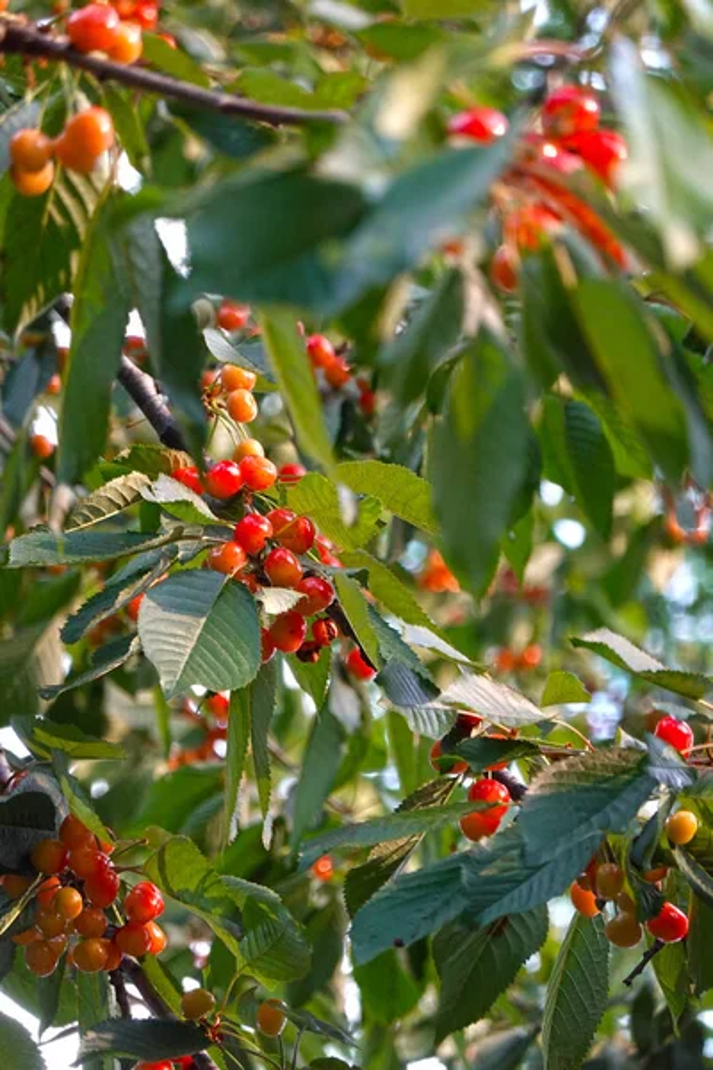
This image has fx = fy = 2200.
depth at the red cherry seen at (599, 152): 77.1 cm
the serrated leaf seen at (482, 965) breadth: 4.0 cm
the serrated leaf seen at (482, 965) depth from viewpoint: 105.1 cm
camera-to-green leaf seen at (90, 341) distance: 81.1 cm
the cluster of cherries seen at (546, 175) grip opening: 5.5 cm
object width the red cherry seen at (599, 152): 1.9 cm
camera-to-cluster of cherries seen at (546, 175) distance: 68.2 cm
